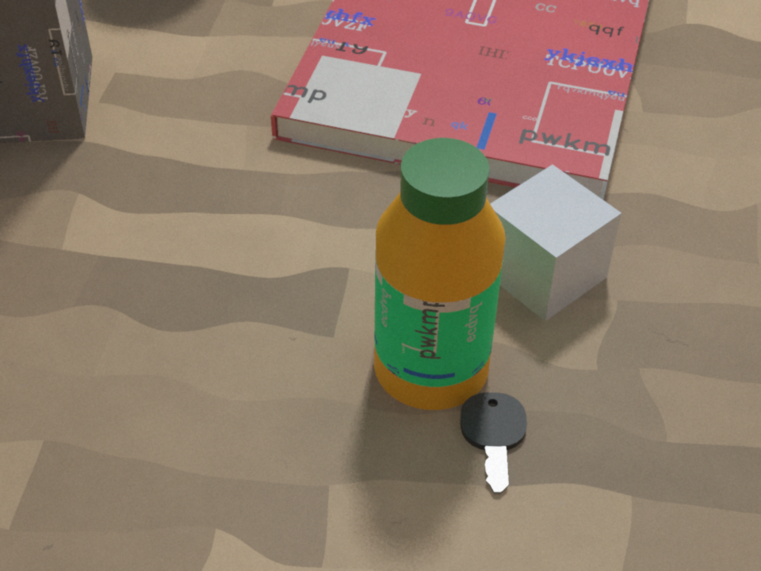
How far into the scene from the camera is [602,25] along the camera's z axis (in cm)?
61.6

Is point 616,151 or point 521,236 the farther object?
point 616,151

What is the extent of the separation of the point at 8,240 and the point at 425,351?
0.205 metres

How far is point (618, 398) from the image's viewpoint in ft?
1.556

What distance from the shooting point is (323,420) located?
0.465 m

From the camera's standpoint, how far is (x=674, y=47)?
630 mm

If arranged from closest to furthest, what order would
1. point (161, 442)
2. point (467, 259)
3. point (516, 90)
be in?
point (467, 259) → point (161, 442) → point (516, 90)

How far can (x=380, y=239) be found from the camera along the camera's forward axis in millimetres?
425

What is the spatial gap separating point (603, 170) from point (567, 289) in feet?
0.242

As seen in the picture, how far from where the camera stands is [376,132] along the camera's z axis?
55.8 cm

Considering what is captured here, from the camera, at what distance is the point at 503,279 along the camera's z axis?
510 mm

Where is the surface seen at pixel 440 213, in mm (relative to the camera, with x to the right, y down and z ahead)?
(20, -24, 402)

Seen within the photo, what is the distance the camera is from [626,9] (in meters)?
0.626

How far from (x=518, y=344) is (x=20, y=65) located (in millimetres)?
256

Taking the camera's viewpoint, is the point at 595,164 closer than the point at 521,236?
No

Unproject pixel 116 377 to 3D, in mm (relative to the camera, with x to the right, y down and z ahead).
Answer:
(-105, 37, 479)

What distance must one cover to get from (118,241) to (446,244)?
18.4 cm
